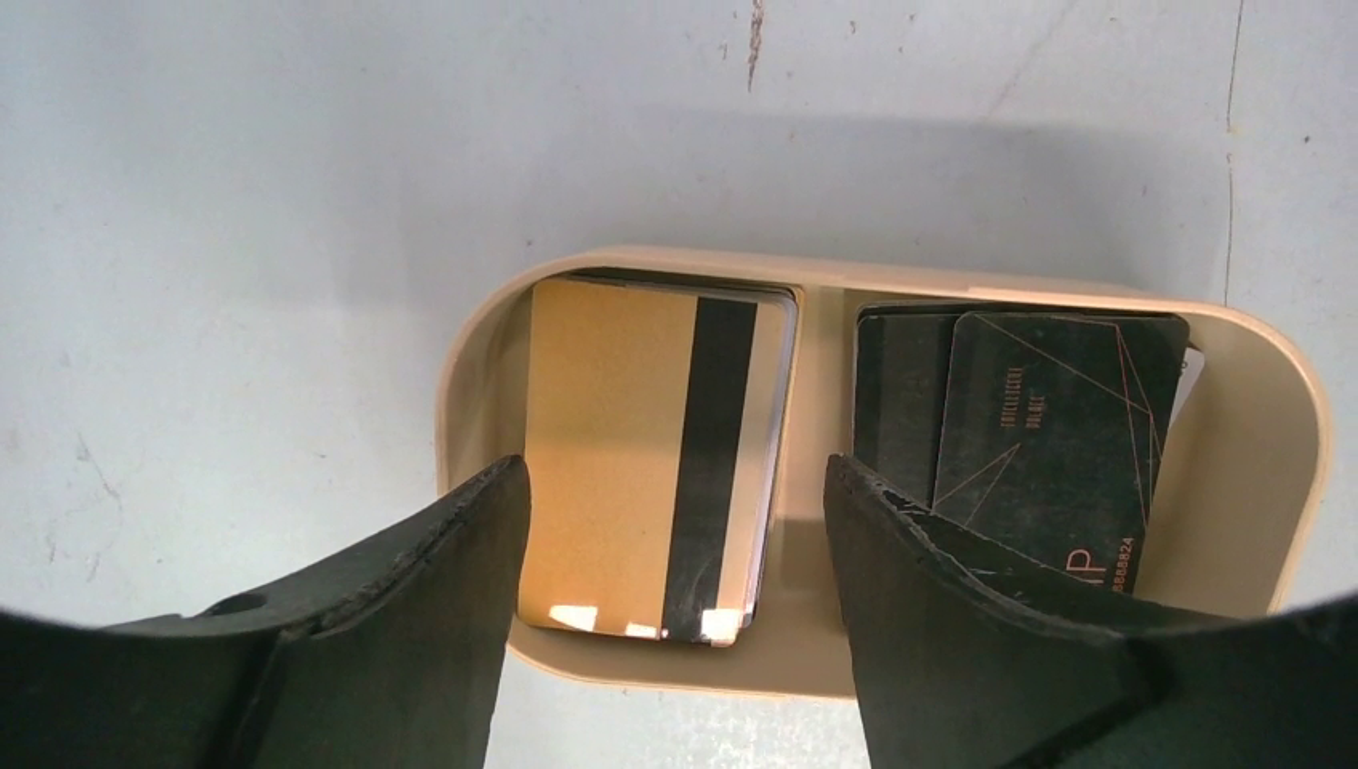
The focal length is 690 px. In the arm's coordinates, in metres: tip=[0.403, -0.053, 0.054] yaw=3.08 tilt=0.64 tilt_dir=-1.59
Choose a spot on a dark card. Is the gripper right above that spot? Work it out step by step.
Dark card: pixel (1062, 377)
Going straight down, the gripper lands at: (676, 458)
Error right in the picture ≈ 0.090 m
Error up in the picture ≈ 0.017 m
Picture right, in the arm's axes = (cos(yaw), sin(yaw)) = (cos(3.08), sin(3.08)) = (-0.998, 0.062)
Picture up, in the arm's axes = (-sin(yaw), cos(yaw)) = (-0.062, -0.998)
Move = error right · picture right + error up · picture up = 0.090 · (-0.998, 0.062) + 0.017 · (-0.062, -0.998) = (-0.091, -0.011) m
Goal = tip + move = (0.403, -0.053) + (-0.091, -0.011) = (0.312, -0.064) m
Length of the move = √((-0.091)² + (-0.011)²) = 0.092 m
Lined up (within 0.02 m)? 0.092 ≥ 0.02, so no
